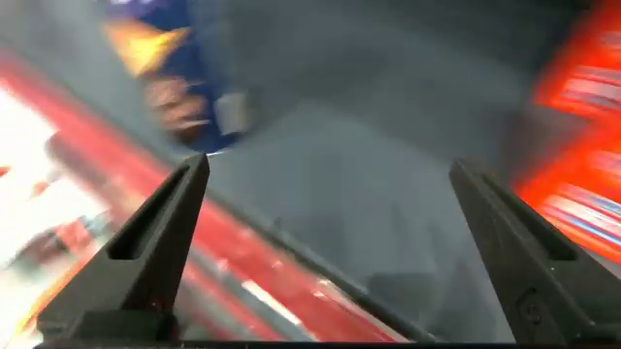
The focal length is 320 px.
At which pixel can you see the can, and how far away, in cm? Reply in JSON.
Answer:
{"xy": [179, 72], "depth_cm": 18.4}

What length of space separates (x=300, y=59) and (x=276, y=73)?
35 mm

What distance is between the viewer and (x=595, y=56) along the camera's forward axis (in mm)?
247

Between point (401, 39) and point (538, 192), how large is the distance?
0.237 meters

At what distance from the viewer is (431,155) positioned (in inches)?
10.62

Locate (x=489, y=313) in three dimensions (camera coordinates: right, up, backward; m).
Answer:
(0.108, -0.086, -0.192)

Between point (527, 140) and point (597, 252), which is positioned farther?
point (527, 140)

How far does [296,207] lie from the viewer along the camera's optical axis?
0.753ft

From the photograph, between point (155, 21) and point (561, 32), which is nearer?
point (155, 21)

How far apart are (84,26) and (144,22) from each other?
10.55 inches

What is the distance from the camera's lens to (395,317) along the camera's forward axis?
18.9 cm

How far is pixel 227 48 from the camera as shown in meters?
0.341

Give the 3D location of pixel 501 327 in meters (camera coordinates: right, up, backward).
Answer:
(0.112, -0.092, -0.188)

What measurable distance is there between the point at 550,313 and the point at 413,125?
0.763ft

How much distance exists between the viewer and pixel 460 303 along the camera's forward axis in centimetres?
19.5

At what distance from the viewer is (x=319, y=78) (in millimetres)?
324

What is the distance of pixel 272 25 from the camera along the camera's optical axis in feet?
1.227

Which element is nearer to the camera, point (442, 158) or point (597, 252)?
point (597, 252)
